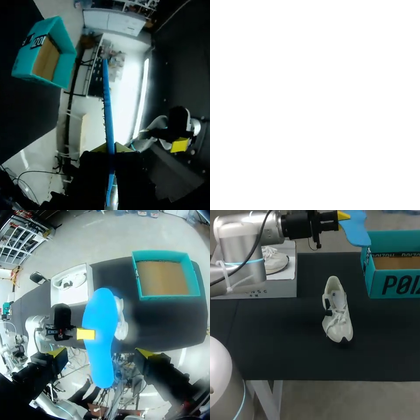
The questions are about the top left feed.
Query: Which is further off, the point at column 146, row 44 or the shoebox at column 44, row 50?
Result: The point at column 146, row 44 lies farther out.
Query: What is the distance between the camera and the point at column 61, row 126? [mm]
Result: It's about 2710 millimeters away.
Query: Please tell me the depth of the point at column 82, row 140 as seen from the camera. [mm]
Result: Depth: 2821 millimeters.
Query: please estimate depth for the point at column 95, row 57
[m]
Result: Roughly 2.631 meters from the viewpoint.
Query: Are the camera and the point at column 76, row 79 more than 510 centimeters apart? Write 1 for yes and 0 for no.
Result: 0
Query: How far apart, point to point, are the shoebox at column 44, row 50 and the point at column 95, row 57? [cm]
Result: roughly 252.3 centimeters
